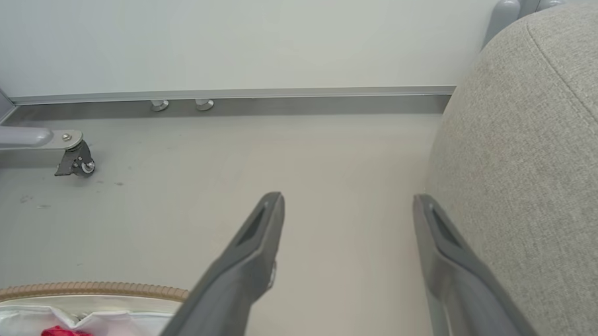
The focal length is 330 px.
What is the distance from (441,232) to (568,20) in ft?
0.762

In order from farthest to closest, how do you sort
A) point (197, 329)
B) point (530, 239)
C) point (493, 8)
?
point (493, 8) → point (530, 239) → point (197, 329)

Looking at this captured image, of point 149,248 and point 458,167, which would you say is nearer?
point 458,167

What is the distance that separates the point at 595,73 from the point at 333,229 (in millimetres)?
380

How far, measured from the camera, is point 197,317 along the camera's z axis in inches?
2.71

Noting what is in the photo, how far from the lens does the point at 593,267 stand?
13.1 cm

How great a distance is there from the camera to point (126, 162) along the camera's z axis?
2.146 feet

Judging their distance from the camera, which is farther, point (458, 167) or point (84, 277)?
point (84, 277)

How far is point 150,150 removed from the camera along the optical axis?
26.33 inches

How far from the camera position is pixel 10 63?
2.109ft

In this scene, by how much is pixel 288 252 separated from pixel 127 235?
264mm

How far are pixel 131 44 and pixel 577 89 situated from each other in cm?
63.4

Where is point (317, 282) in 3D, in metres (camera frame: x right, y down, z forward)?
(0.026, 0.160, 0.446)

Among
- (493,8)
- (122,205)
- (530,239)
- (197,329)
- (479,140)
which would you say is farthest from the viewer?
(122,205)

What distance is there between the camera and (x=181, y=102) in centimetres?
76.3

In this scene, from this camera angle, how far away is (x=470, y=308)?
6.4 centimetres

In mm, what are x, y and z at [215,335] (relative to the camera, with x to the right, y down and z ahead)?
(-17, 34, 66)

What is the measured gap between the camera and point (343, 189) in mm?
543

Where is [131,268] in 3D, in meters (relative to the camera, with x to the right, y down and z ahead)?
(-0.247, 0.150, 0.502)

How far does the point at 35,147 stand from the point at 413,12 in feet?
2.215

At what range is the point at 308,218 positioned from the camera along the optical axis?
0.515 meters

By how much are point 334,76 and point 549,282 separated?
49.9 centimetres

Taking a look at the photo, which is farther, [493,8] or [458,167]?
[493,8]
